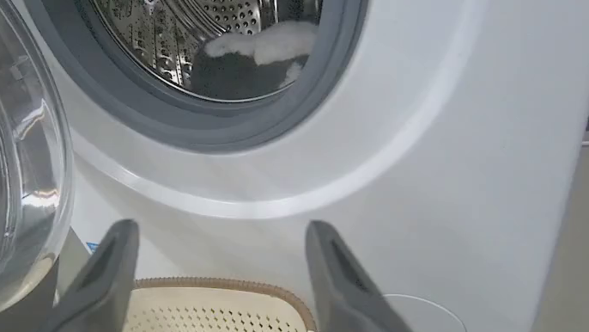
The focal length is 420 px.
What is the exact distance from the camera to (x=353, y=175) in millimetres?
407

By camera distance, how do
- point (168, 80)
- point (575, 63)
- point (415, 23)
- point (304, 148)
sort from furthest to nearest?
point (168, 80) > point (304, 148) > point (415, 23) > point (575, 63)

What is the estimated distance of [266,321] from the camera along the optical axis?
516mm

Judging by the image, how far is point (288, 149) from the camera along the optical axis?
0.42m

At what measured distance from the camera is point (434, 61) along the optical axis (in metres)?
0.33

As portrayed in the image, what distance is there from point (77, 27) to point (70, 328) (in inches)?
18.32

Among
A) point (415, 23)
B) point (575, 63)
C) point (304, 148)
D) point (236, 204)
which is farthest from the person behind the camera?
point (236, 204)

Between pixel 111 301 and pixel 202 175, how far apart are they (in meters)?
0.41

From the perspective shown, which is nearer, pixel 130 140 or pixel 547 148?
pixel 547 148

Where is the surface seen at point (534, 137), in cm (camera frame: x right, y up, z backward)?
(16.2, 1.8, -32.6)

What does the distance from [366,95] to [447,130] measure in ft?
0.22

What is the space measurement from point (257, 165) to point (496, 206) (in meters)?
0.21

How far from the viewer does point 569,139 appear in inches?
12.61

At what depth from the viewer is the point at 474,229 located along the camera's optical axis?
388 millimetres

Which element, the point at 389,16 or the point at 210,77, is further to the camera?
the point at 210,77

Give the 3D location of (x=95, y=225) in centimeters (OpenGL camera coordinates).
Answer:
(-29.4, -8.7, -57.9)

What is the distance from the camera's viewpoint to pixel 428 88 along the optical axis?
342mm

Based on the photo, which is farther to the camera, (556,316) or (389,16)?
(556,316)

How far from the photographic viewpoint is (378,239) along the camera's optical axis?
43.0cm

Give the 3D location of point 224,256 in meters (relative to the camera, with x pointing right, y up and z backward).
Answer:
(-0.090, -0.116, -0.530)

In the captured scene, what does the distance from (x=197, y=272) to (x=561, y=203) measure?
41.8 centimetres

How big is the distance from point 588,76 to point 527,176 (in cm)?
8.0

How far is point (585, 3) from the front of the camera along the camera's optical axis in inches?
10.67
